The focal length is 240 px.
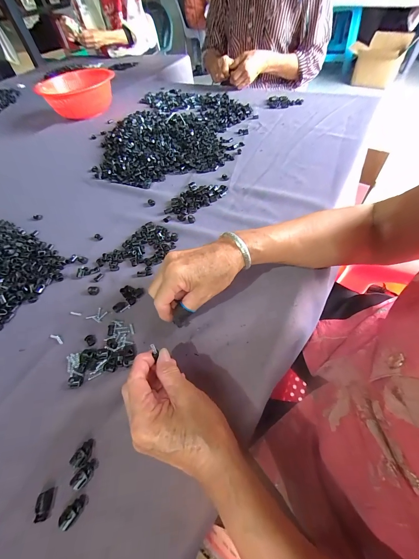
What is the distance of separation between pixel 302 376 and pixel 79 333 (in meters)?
0.41

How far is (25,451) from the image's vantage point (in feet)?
0.83

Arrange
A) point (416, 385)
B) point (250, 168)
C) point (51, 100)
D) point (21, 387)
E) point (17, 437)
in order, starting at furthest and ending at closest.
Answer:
1. point (51, 100)
2. point (250, 168)
3. point (21, 387)
4. point (17, 437)
5. point (416, 385)

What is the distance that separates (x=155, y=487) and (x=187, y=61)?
1623mm

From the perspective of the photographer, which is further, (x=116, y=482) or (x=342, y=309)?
(x=342, y=309)

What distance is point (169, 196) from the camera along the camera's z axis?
496mm

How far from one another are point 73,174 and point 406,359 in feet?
2.24

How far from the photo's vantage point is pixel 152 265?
385mm

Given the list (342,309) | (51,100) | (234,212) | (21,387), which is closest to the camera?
(21,387)

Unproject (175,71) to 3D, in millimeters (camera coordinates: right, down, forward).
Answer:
(-168, -1023, 1173)

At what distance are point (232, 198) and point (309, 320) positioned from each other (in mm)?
272

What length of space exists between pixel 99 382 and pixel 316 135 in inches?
26.79

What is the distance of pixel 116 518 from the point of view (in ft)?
0.69

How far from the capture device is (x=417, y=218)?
0.28m

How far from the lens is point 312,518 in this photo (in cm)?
25.2

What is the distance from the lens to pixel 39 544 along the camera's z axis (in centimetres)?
20.7

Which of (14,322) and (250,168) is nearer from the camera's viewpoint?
(14,322)

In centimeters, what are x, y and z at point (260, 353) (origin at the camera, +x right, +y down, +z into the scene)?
(6.2, 9.0, 28.8)

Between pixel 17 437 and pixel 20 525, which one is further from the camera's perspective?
pixel 17 437

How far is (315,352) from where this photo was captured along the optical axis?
14.76 inches

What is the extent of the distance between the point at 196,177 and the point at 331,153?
0.30m

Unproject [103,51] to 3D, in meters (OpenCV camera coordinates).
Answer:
(-0.568, -1.221, 1.278)

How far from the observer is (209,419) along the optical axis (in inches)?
8.10
